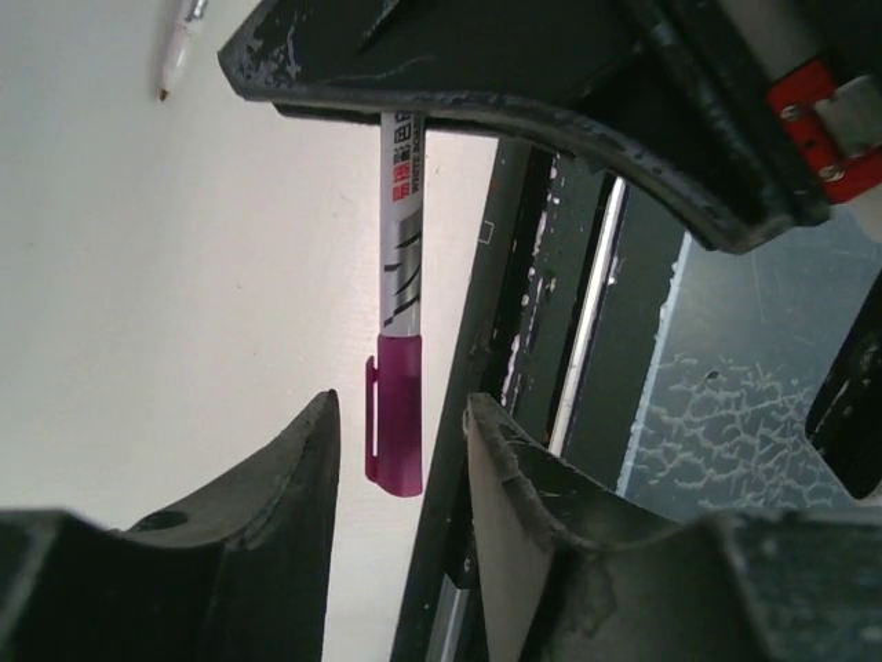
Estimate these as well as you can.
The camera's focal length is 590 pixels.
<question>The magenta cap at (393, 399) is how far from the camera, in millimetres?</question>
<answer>The camera is 145 mm from the magenta cap at (393, 399).</answer>
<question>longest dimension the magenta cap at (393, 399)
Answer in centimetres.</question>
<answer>Around 4.1 cm long.</answer>
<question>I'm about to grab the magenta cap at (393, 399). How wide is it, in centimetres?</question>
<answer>My estimate is 1.4 cm.</answer>
